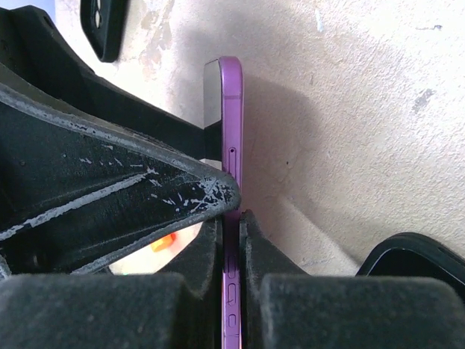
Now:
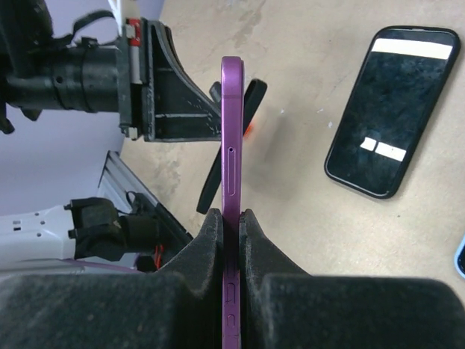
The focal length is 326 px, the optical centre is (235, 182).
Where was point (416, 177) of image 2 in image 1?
out of view
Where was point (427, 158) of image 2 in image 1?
out of view
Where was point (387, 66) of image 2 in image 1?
hidden
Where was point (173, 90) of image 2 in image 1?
moved
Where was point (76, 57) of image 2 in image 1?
moved
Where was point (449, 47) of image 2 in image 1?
out of view
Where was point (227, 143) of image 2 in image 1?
moved
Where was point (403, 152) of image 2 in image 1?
out of view
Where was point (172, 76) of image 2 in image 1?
moved
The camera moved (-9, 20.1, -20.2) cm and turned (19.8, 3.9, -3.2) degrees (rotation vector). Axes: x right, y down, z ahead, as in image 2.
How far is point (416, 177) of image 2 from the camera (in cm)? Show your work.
Same point in image 1: out of view, so can't triangulate
Depth by eye ≈ 27.8 cm
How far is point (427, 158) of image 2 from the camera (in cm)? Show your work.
Same point in image 1: out of view, so can't triangulate
Depth by eye ≈ 27.4 cm
